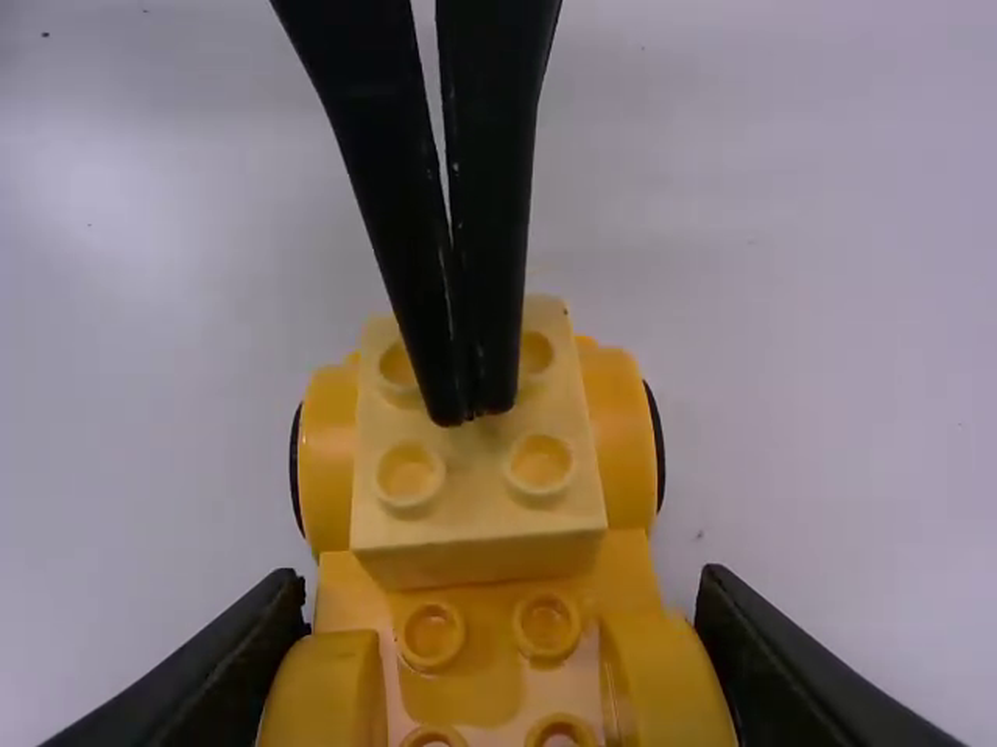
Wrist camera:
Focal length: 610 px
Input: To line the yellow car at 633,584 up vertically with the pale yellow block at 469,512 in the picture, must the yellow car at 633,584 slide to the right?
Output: no
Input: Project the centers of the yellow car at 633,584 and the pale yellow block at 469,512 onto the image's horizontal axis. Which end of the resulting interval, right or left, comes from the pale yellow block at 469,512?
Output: left
